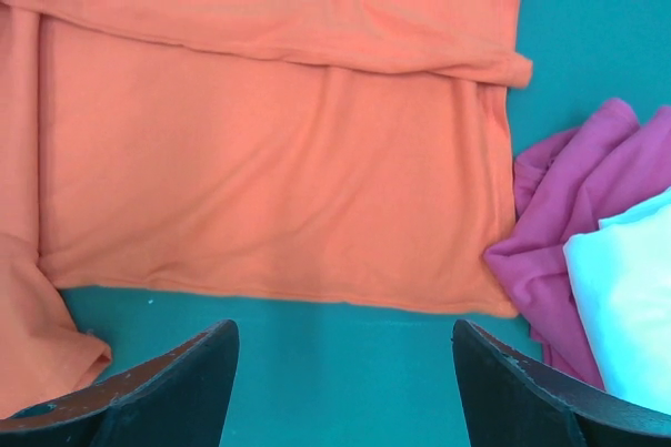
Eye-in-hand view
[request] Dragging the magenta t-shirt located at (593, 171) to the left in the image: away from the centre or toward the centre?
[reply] toward the centre
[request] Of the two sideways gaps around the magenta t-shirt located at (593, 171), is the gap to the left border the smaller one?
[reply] no
